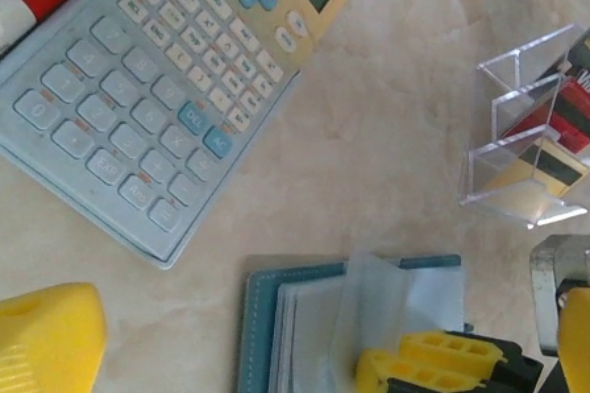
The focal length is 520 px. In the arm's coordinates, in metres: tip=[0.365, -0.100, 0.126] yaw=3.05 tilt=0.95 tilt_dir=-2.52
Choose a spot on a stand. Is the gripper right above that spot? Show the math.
Stand: pixel (523, 56)
Spot straight below the gripper: (85, 249)
Offset right in the image ≈ 0.252 m
Offset up in the image ≈ 0.102 m
Image right, in the arm's axes = (cos(yaw), sin(yaw)) = (cos(3.05), sin(3.05)) = (-0.996, 0.091)
Image up, in the arm's axes = (-sin(yaw), cos(yaw)) = (-0.091, -0.996)
Move = offset right * image right + offset up * image up = 0.252 * (-0.996, 0.091) + 0.102 * (-0.091, -0.996) = (-0.260, -0.079) m
Target = tip + move = (0.365, -0.100) + (-0.260, -0.079) = (0.105, -0.179) m
Length of the move = sqrt((-0.260)^2 + (-0.079)^2) = 0.272 m
Lined up (within 0.02 m)? 0.272 >= 0.02, so no
